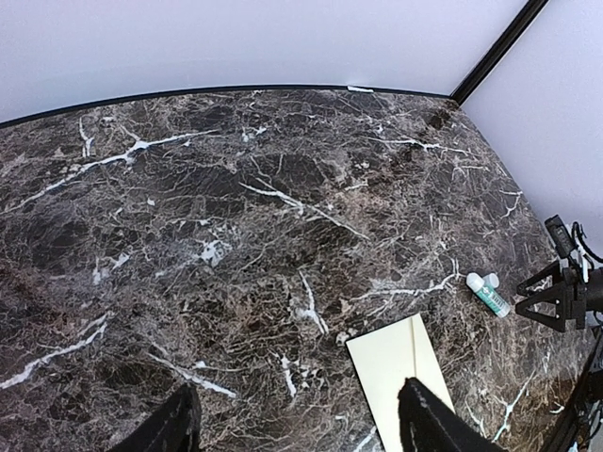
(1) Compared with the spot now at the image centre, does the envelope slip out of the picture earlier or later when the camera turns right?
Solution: Later.
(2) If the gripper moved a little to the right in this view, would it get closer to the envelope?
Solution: Yes.
